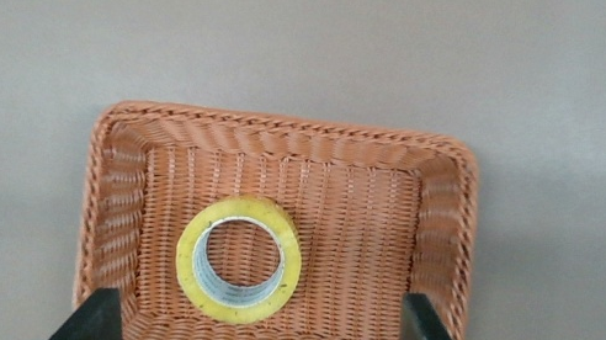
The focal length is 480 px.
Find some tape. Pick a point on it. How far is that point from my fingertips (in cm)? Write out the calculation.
Where the fingertips would meet: pixel (262, 318), depth ≈ 16.4 cm
Tape: pixel (245, 206), depth ≈ 43.4 cm
Forward = object depth - fingertip depth = 43.4 - 16.4 = 27.0 cm
Right of the fingertips ≈ -3.2 cm
Down from the fingertips ≈ -0.1 cm
Distance = sqrt(forward^2 + right^2 + down^2) = sqrt(27.0^2 + (-3.2)^2 + (-0.1)^2) = 27.2 cm
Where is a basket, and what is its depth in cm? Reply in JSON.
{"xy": [275, 122], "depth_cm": 42.2}
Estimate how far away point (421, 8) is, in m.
0.479
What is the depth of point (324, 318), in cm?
47.8
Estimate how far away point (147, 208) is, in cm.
48.4
